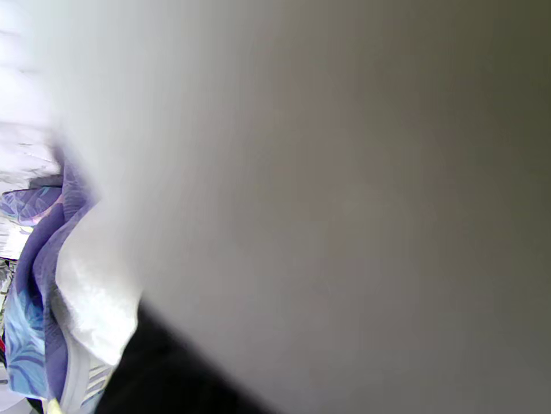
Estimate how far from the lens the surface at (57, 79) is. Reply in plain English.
The depth is 12.4 centimeters.
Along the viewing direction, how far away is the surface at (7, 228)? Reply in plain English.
It's roughly 42.1 centimeters from the lens.
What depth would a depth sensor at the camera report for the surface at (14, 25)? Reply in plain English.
It's 11.1 centimeters away.
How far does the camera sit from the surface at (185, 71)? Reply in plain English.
Looks like 8.8 centimeters.
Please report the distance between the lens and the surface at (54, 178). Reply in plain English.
Around 23.3 centimeters.
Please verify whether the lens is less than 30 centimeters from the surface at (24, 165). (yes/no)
Yes
